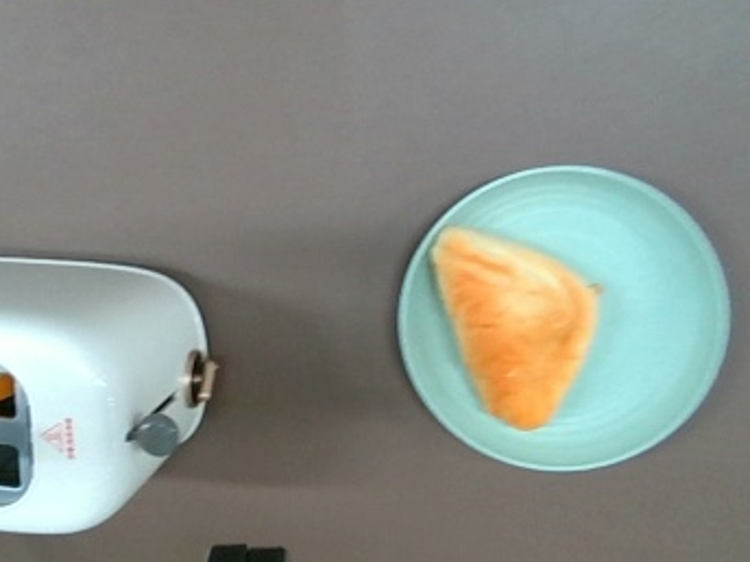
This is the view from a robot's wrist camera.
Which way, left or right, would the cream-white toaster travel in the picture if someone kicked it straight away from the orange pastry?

Left

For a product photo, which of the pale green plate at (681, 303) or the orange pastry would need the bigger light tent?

The pale green plate

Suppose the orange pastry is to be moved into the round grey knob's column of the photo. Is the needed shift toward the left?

Yes

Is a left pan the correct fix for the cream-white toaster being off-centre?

Yes

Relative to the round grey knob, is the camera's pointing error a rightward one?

Yes

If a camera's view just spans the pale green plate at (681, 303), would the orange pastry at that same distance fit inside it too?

Yes

